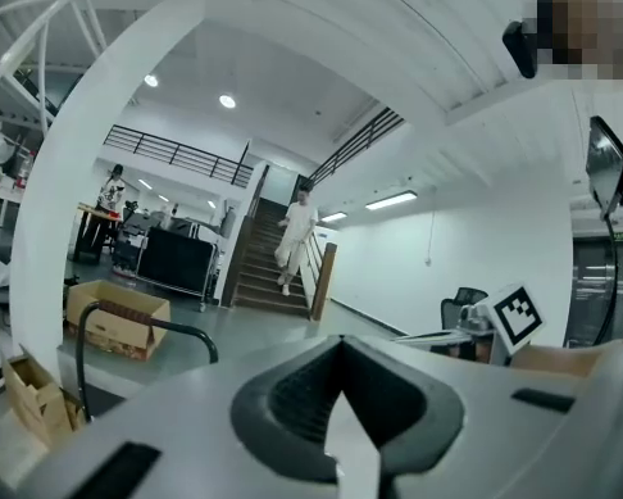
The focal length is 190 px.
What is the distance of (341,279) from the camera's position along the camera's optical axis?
5.011 metres

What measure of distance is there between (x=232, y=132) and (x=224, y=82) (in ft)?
6.975

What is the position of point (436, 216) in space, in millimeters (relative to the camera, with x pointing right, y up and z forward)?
(2008, 537, 2702)

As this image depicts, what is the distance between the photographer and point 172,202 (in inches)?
249.87

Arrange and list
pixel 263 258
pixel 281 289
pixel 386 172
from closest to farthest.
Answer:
1. pixel 386 172
2. pixel 281 289
3. pixel 263 258

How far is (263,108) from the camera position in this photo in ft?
17.655

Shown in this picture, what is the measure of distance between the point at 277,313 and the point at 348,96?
217.41 inches

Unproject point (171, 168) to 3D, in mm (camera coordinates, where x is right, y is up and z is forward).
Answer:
(-4717, 2577, 5564)

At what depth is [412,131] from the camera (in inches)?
72.09

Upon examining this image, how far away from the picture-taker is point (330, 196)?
4.034 m

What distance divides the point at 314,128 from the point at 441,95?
5.644 meters

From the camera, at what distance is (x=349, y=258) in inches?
193.11

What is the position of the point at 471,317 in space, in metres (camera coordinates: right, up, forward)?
(0.205, -0.093, 0.196)

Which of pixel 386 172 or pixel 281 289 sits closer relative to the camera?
pixel 386 172

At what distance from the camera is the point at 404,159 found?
213.2cm

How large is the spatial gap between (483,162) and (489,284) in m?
1.562

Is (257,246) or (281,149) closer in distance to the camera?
(257,246)

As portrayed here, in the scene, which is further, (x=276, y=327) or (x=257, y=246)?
(x=257, y=246)

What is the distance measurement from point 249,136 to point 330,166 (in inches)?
159.30

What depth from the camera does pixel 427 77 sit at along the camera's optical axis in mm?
1129

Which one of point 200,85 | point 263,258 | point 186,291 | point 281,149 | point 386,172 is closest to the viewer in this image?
point 186,291

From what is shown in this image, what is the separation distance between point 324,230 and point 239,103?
4.972 m

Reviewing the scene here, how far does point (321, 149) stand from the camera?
6.707 m
